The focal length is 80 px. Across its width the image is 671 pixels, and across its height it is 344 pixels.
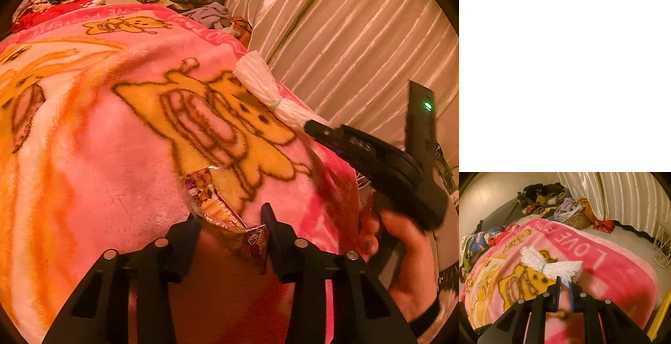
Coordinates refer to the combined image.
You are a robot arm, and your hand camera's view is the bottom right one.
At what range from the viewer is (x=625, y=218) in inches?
31.68

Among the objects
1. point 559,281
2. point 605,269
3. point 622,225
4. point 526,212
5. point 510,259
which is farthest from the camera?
point 526,212

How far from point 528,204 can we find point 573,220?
937 millimetres

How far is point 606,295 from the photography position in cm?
10.9

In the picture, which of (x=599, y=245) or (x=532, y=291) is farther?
(x=599, y=245)

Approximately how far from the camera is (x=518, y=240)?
0.40 metres

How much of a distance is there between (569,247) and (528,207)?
60.76 inches

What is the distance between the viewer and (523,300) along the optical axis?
0.216ft

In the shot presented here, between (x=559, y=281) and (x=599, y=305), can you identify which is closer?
(x=599, y=305)

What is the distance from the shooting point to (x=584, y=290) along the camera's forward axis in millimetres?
128

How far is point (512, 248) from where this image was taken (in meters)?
0.34

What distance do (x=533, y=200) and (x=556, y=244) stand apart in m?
1.50

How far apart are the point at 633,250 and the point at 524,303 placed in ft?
3.60

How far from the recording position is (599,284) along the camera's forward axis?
128 mm

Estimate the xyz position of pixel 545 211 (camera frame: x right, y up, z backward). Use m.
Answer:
(-0.370, 0.890, -1.310)

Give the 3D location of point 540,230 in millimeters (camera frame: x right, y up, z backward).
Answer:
(-113, 132, -349)

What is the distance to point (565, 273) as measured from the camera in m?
0.12
